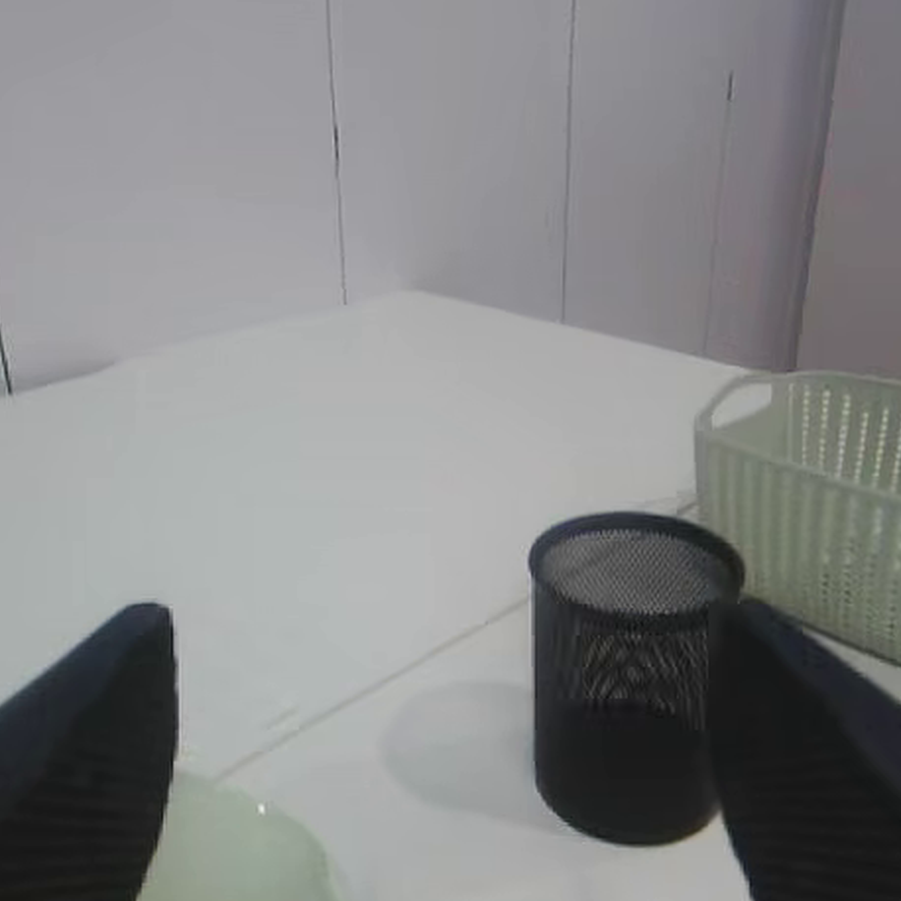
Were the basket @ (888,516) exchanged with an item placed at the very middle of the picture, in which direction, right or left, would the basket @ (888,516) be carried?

left

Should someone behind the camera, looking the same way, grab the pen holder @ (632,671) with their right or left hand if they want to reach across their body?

left

